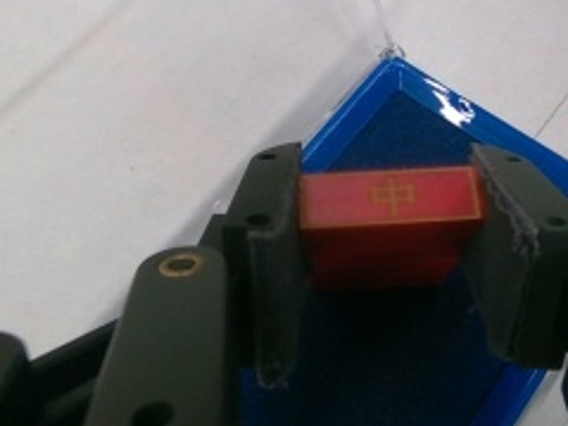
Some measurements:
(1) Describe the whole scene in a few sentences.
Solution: Two dark gripper fingers hold a red block marked with a gold-coloured character. Beneath it is a blue tray with a shiny raised rim. The tray rests on a pale surface.
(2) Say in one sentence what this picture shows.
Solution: A dark gripper is holding a red block with a gold-coloured character on it over a blue tray.
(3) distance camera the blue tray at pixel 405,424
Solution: 11 centimeters
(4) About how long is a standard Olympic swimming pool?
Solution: An Olympic swimming pool is 50 metres long.
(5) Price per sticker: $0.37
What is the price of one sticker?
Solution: One sticker costs $0.37.
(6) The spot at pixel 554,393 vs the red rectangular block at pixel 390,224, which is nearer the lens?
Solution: The red rectangular block at pixel 390,224
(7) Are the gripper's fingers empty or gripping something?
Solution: Gripping something
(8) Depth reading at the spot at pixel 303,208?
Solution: 10 centimeters
